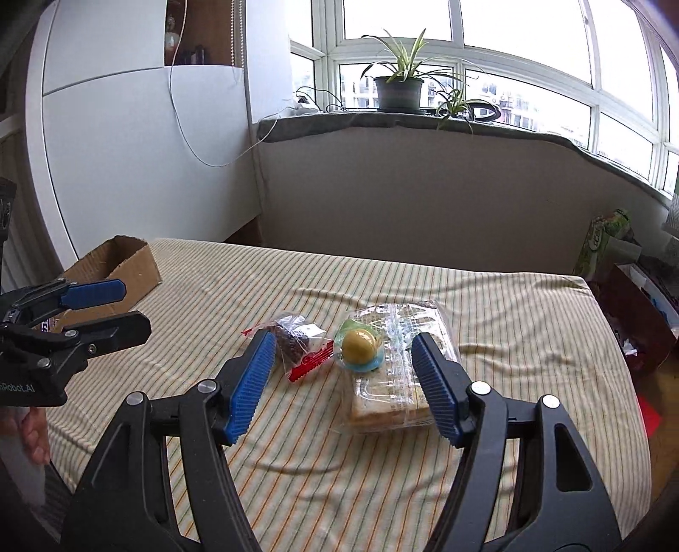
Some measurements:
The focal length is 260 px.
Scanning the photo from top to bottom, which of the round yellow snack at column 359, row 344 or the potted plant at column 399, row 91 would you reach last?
the round yellow snack
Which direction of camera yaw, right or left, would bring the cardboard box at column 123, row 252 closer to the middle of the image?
left
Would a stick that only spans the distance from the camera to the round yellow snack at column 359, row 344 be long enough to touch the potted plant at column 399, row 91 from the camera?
no
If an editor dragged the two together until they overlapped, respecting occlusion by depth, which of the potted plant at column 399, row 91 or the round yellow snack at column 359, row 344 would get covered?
the potted plant
